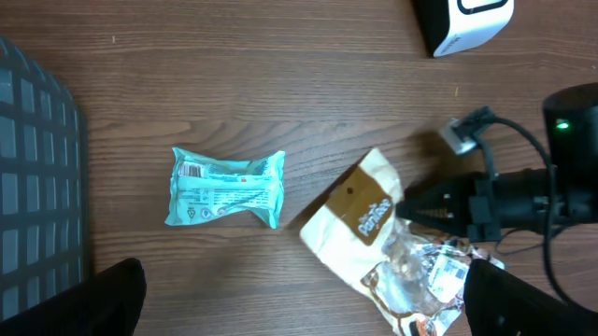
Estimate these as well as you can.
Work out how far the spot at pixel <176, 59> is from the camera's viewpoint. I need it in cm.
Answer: Roughly 35.3 cm.
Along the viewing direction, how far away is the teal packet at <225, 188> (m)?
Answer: It's roughly 0.320 m from the lens.
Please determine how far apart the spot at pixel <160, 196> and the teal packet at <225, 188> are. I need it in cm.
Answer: Close to 8.1 cm.
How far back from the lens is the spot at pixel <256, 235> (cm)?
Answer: I'd estimate 35.2 cm.
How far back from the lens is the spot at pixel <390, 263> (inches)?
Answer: Looks like 14.7 in.
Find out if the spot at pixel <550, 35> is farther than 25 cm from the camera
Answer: yes
